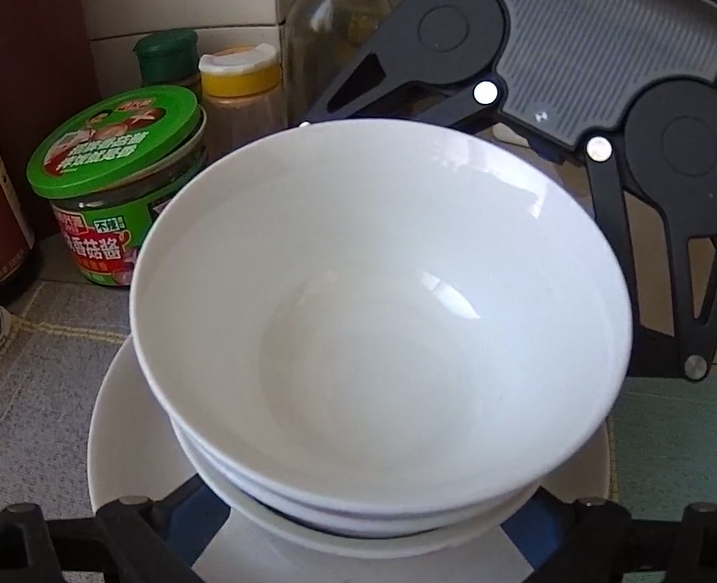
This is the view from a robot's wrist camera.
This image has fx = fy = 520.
The real-world distance between the spot at pixel (695, 388) and the spot at pixel (684, 143) is approximately 16.6 cm.
The real-world distance between the spot at pixel (12, 45) and the spot at pixel (381, 577) is approximately 33.3 cm.
The real-world distance between the spot at pixel (486, 548) and the spot at pixel (78, 341) is approximately 22.0 cm.
